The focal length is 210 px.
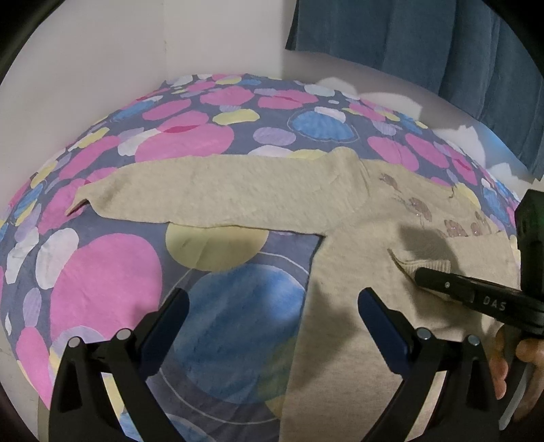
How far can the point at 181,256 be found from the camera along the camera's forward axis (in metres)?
0.17

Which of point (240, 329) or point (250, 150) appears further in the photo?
point (250, 150)

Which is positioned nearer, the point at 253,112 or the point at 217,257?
the point at 217,257

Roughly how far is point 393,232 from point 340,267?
0.09m

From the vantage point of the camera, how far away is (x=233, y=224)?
0.20 meters

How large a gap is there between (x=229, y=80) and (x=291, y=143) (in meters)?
0.52

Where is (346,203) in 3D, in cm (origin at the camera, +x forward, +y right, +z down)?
(23.7, 8.9, -3.3)

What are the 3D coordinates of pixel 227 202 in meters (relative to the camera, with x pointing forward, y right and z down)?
(0.220, -0.048, -0.031)

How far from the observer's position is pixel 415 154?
38.2 centimetres

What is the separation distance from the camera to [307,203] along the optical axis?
0.23 metres

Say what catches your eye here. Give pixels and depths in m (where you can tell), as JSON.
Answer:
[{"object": "dark blue curtain", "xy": [442, 44]}, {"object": "cream knitted sweater", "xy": [343, 272], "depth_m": 0.174}, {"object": "spotted bedspread", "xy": [109, 272], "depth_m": 0.148}]

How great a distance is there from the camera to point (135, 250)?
0.17 meters

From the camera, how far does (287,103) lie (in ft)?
1.51

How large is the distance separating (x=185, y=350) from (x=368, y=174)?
1.043ft

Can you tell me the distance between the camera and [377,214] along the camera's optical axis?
0.23 meters

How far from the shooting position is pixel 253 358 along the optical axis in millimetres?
122

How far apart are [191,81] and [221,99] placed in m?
0.36

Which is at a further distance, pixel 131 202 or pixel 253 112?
pixel 253 112
